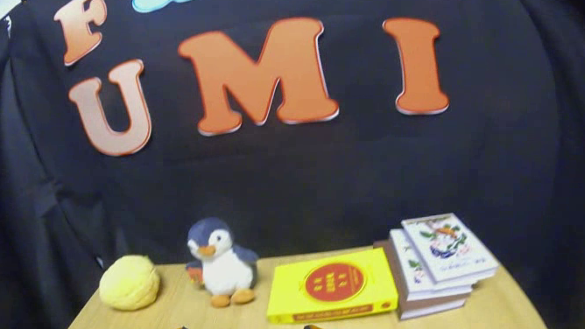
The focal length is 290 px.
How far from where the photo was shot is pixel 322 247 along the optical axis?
83.2cm

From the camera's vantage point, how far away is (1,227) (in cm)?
60.3

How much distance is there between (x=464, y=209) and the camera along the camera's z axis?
2.450 feet

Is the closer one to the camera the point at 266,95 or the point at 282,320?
the point at 282,320

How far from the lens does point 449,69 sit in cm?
64.7

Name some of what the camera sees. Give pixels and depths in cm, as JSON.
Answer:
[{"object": "yellow book", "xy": [332, 285], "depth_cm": 54.6}, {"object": "penguin toy", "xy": [220, 261], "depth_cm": 59.1}, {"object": "yellow plush ball", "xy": [129, 283], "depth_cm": 55.2}]

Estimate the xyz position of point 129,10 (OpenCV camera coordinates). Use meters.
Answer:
(-0.442, -0.570, 0.647)

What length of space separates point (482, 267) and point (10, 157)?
1472mm

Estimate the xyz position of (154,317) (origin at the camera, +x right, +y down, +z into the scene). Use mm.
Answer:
(-327, 418, 541)

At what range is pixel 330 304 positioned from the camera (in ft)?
1.605

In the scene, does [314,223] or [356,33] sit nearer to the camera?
[356,33]

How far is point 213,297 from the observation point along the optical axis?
1.901 ft

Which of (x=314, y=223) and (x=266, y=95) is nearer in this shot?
(x=266, y=95)

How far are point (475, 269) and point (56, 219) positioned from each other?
136.1 cm

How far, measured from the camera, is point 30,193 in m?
0.754

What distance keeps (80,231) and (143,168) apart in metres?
0.480

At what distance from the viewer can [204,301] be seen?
592 millimetres

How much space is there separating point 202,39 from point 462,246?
848 mm
